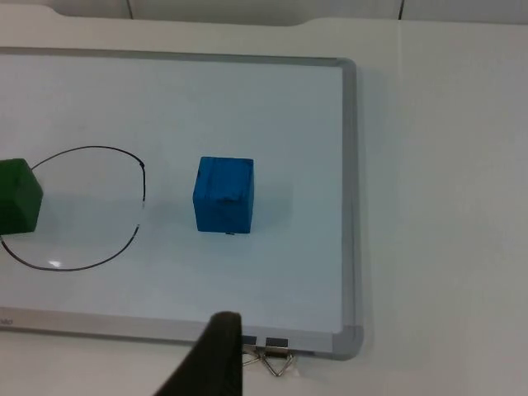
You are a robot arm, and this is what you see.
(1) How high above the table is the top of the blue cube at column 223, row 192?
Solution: 5.7 cm
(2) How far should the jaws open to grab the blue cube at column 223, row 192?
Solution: 5.1 cm
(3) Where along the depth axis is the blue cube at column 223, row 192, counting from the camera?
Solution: 42.6 cm
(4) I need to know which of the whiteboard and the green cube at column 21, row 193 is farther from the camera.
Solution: the whiteboard
